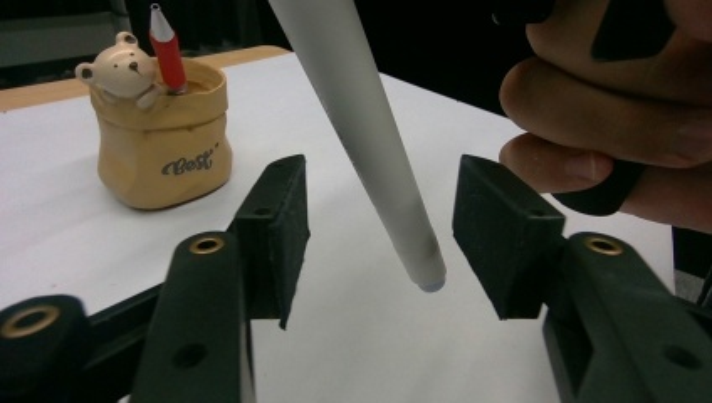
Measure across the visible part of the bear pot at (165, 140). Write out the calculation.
Physical size ≈ 9.4 cm
Edges: (145, 53), (180, 203)
Size in pixels = √((180 - 145)² + (203 - 53)²) = 154 px
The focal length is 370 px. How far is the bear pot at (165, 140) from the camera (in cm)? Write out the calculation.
Distance from the camera = focal length · physical size / size in pixels = 370 · 9.4 / 154 = 22.6 cm
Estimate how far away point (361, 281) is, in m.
0.218
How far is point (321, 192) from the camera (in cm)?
28.2
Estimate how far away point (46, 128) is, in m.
0.298
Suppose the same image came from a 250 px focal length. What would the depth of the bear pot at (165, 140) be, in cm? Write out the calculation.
Distance from the camera = focal length · physical size / size in pixels = 250 · 9.4 / 154 = 15.3 cm
